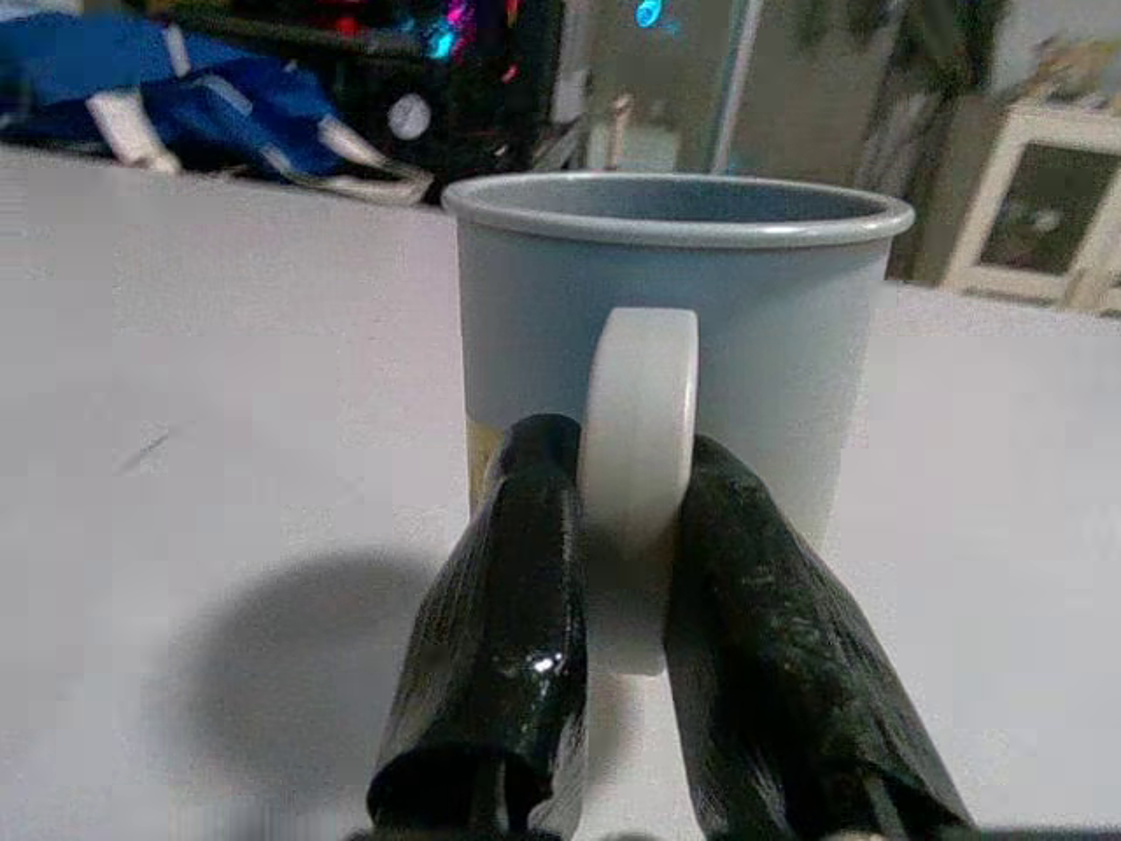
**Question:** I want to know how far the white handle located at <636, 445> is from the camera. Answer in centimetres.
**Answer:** 7.7 centimetres

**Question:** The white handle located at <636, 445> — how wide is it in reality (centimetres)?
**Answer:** 1.1 centimetres

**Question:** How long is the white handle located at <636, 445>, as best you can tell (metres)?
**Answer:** 0.046 metres

